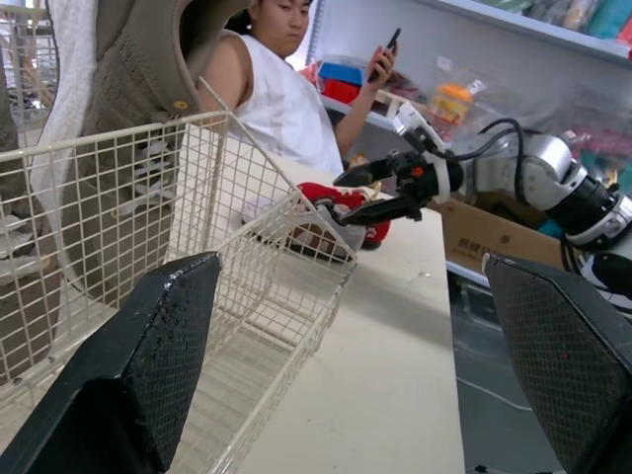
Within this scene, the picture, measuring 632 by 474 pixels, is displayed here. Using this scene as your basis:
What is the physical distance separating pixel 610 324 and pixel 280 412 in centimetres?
28.1

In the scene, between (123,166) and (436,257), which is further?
(436,257)

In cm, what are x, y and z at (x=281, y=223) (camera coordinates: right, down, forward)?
(-2.9, -1.2, 31.9)

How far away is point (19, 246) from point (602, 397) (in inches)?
9.36

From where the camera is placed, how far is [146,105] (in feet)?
0.755

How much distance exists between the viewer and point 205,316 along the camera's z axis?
3.54 inches

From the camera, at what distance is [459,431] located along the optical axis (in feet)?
1.107

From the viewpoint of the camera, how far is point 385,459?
29.6 centimetres

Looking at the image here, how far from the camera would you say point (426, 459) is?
12.04 inches

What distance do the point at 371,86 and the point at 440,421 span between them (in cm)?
102.5

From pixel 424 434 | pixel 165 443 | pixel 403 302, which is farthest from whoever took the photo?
pixel 403 302

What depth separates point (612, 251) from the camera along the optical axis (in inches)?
15.40

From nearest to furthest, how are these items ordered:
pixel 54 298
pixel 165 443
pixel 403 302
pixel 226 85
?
pixel 165 443, pixel 54 298, pixel 403 302, pixel 226 85

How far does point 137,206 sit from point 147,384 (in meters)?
0.243

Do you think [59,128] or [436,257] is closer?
[59,128]

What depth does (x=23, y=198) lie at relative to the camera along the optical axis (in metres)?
0.191

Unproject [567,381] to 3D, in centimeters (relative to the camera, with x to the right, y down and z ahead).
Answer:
(4.5, 2.6, 6.9)

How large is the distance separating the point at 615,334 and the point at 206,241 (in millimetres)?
337

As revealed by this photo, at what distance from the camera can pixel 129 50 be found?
211 mm

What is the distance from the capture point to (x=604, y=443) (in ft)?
0.197

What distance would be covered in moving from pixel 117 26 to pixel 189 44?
0.043 m

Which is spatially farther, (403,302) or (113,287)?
(403,302)

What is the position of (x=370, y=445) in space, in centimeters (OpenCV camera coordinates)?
(4.2, 16.3, 30.3)
